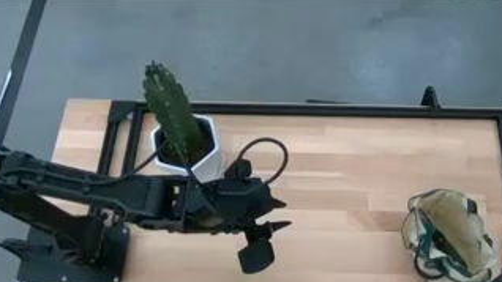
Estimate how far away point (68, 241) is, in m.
0.89
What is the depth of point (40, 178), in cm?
68.1
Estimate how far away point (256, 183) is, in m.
0.79
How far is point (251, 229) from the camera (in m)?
0.84
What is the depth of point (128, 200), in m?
0.72
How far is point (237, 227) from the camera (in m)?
0.82
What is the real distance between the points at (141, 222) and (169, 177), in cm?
7.9
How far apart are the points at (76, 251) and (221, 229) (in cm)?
29.9
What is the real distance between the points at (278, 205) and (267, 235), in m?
0.08
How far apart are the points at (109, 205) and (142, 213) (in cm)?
5.3
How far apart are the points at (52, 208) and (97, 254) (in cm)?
12.4
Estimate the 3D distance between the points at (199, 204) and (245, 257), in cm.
15.3
